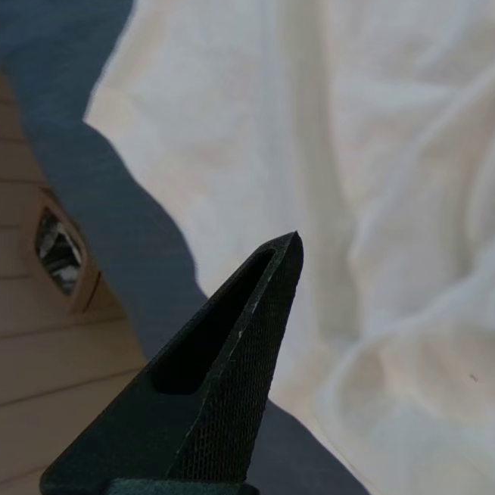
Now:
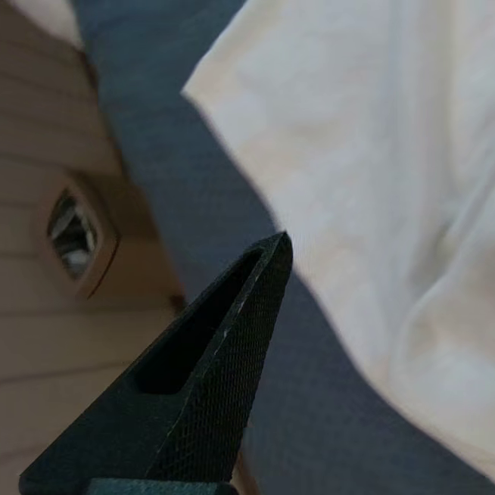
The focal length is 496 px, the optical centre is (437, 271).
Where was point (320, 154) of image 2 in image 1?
[218, 176]
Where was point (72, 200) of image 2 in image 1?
[54, 218]
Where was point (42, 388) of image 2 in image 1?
[50, 404]
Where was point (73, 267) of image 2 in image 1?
[65, 283]
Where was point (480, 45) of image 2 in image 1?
[352, 51]
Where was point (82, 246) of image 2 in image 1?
[71, 262]
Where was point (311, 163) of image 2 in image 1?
[211, 186]
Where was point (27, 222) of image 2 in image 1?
[14, 243]
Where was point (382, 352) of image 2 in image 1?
[293, 376]
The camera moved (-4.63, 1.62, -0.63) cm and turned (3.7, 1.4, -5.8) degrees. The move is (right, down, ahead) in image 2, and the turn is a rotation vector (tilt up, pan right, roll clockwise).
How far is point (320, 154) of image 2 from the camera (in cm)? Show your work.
Match in image 1: (218, 176)
Lens distortion: small
With the camera's turn undone = (218, 176) rotated by (-3.7, -1.4, 5.8) degrees = (215, 186)
Shift in x = 215 - 320 = -105 px
Pixels from centre = 215 - 437 = -222 px
Depth = (focal length * move right - pixels from centre * move ahead) / shift = (496 * (-4.63) - (-222) * (-0.63)) / (-105) = (-2296.48 - 139.86) / (-105) = -2436.34 / (-105) = 23.2 cm
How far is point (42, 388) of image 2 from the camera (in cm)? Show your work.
Match in image 1: (50, 404)
Lens distortion: too large to triangulate
Depth by eye ≈ 76.7 cm
